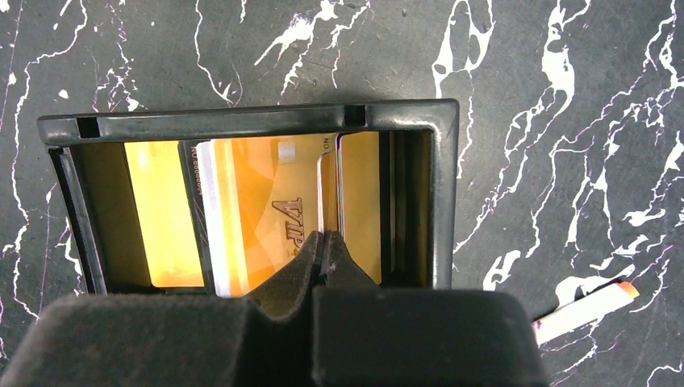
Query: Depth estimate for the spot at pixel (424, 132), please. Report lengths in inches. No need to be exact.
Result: 5
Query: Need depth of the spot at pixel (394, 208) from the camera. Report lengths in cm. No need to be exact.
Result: 19
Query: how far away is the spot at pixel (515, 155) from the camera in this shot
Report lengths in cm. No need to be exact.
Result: 20
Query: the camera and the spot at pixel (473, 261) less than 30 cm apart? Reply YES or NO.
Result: YES
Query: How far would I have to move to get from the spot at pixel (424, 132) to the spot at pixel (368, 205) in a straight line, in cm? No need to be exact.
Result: 7
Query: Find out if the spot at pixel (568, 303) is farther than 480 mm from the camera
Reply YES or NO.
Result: NO
